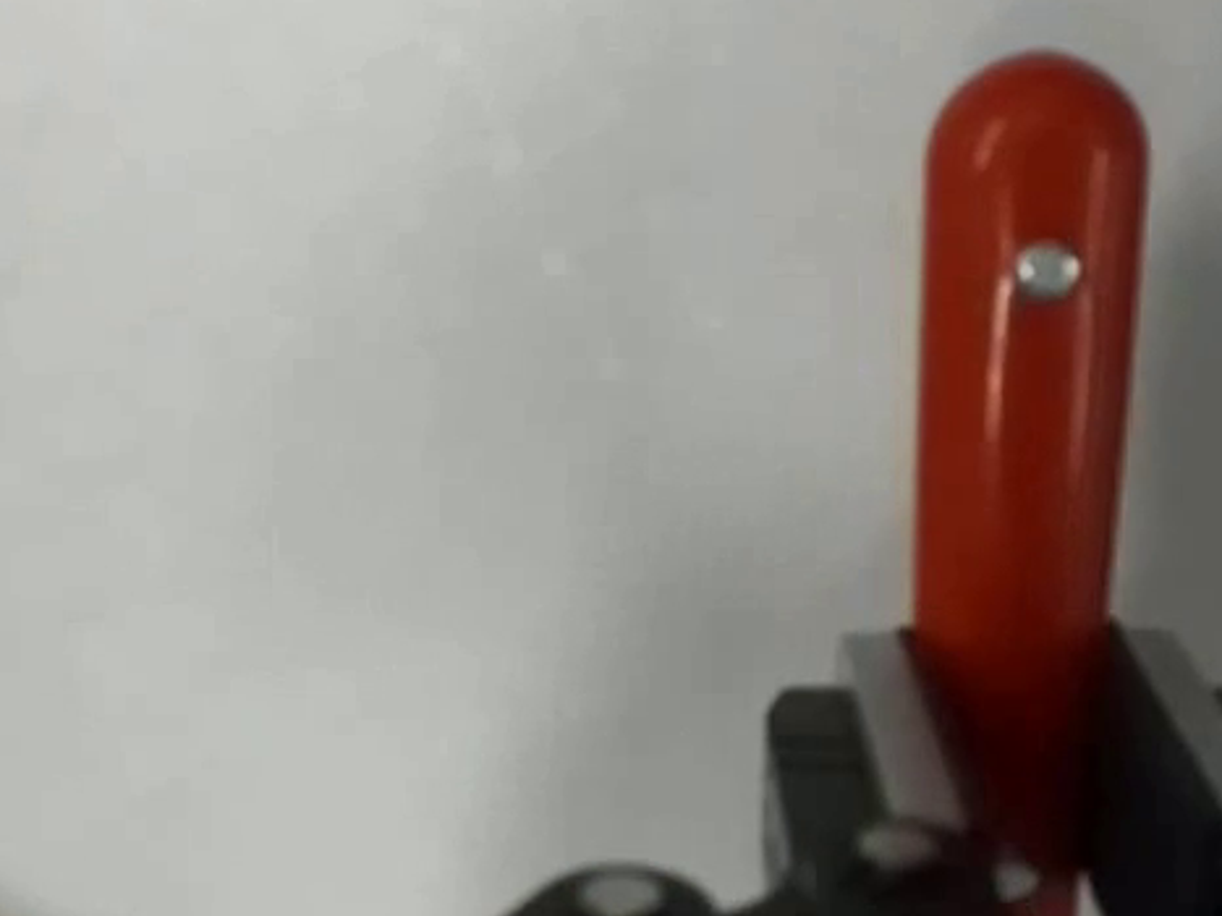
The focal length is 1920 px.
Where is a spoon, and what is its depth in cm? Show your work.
Pixel: (1032, 367)
Edge pixels: (917, 512), (1112, 528)
Size in the image = sqrt((1112 - 917)**2 + (528 - 512)**2) = 196 px
Real size ~ 1.6 cm
Depth = focal length * real size / size in the image = 1920 * 1.6 / 196 = 15.7 cm
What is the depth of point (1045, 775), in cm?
16.1
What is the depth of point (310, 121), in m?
0.194
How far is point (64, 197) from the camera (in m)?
0.199
